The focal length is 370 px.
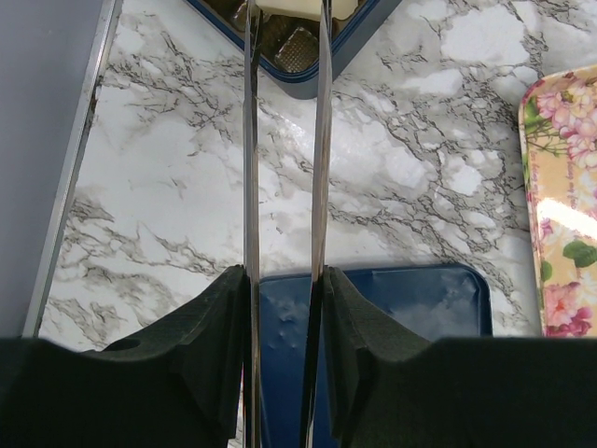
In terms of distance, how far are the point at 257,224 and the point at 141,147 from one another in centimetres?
11.4

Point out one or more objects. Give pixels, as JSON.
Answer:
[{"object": "box", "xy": [359, 42]}]

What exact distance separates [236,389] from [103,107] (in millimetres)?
270

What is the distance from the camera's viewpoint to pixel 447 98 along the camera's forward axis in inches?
10.27

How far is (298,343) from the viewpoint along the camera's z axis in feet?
0.983

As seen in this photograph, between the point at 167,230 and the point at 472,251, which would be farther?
the point at 167,230

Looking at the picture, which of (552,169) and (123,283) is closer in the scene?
(552,169)

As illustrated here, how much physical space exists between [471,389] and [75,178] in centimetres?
35.1

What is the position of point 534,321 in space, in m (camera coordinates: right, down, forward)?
(0.177, 0.071, 0.275)

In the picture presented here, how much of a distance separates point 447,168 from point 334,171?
83 mm

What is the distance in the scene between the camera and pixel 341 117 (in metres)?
0.272

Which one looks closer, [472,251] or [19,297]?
[472,251]

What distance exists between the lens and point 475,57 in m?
0.255

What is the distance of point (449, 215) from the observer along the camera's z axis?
27.2cm

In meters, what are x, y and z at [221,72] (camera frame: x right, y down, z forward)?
(-0.061, -0.119, 0.278)

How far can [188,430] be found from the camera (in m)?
0.072

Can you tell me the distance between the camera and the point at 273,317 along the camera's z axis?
0.299m

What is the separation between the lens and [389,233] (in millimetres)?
280
